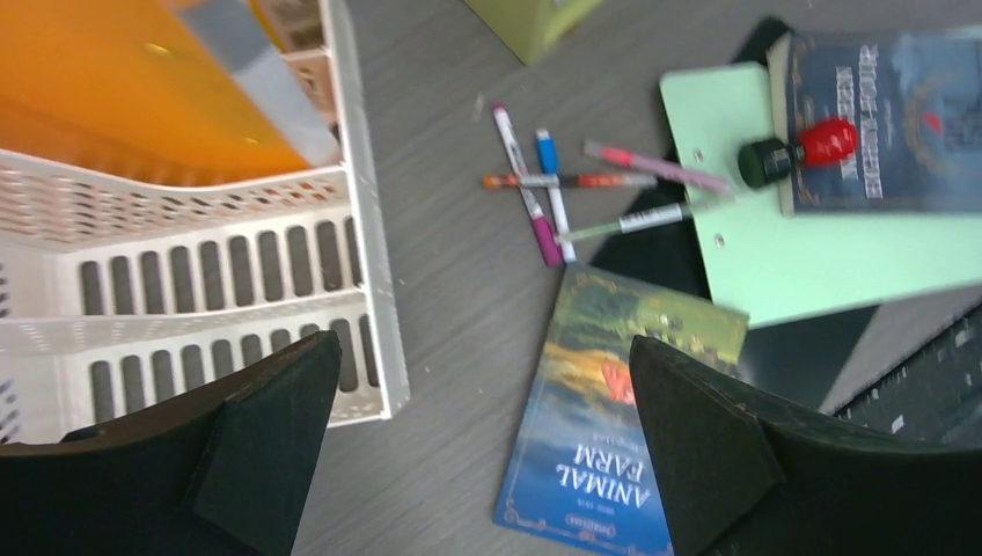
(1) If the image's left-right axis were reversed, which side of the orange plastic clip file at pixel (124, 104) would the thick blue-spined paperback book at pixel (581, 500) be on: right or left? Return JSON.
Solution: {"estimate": "left"}
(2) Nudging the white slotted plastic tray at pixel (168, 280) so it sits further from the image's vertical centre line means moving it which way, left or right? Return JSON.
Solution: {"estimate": "left"}
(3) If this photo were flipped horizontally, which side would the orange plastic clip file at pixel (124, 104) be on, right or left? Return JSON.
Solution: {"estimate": "right"}
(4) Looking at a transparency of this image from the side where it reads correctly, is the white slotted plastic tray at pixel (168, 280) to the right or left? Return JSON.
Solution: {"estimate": "left"}
